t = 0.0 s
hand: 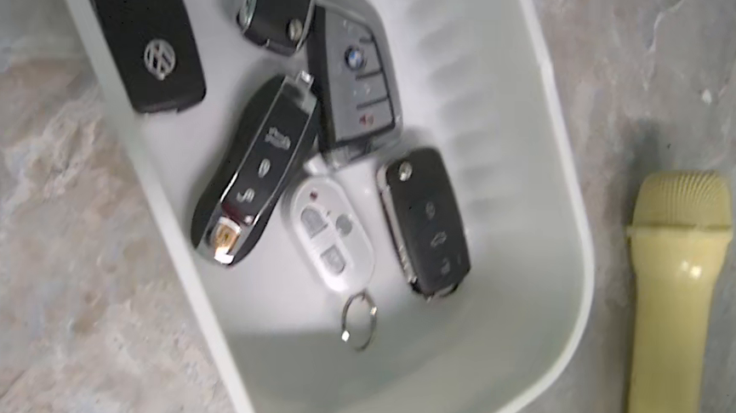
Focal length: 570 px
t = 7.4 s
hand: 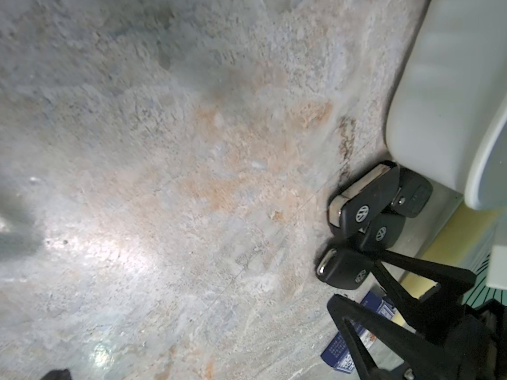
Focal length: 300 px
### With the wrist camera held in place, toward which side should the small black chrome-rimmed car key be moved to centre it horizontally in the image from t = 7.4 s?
left

